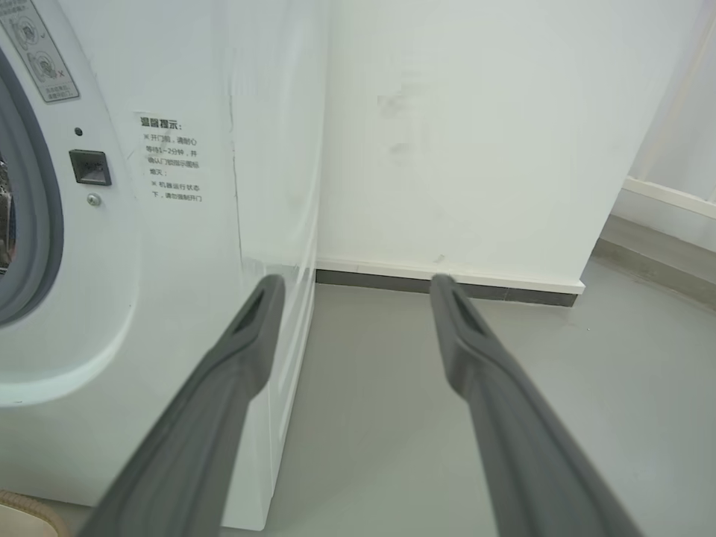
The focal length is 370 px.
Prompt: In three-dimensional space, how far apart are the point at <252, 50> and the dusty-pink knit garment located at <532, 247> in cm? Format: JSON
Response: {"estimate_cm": null}

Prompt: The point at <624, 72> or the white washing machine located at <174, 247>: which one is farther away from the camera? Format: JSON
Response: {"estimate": "point at <624, 72>"}

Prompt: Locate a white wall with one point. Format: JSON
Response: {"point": [473, 135]}

